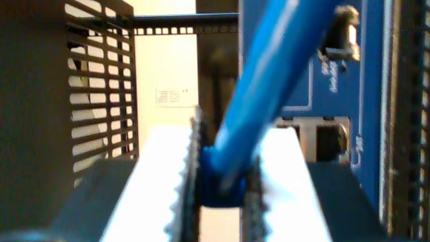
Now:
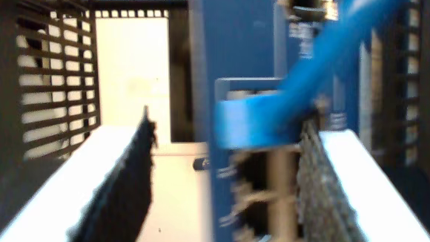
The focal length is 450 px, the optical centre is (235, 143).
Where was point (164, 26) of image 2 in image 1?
[194, 39]
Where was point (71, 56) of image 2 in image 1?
[113, 75]
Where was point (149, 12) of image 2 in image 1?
[182, 29]
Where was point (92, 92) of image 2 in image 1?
[130, 107]
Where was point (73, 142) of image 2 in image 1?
[114, 154]
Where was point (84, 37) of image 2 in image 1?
[124, 56]
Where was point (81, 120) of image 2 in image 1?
[120, 134]
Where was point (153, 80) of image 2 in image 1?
[182, 92]
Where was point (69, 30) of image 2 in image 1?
[111, 51]
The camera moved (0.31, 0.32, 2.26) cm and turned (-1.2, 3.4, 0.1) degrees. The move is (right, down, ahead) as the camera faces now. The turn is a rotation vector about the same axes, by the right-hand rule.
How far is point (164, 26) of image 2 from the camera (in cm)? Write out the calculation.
Match in image 1: (194, 39)
Lens distortion: small
With the camera's turn undone = (194, 39) rotated by (1.2, -3.4, -0.1) degrees = (166, 28)
Parallax in x = 166 − 164 = 2 px, too small to triangulate
Depth by eye ≈ 209.1 cm
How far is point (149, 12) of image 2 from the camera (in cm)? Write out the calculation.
Match in image 1: (182, 29)
Lens distortion: small
With the camera's turn undone = (182, 29) rotated by (1.2, -3.4, -0.1) degrees = (154, 18)
Parallax in y = 18 − 12 = 6 px, too small to triangulate
Depth by eye ≈ 74.8 cm
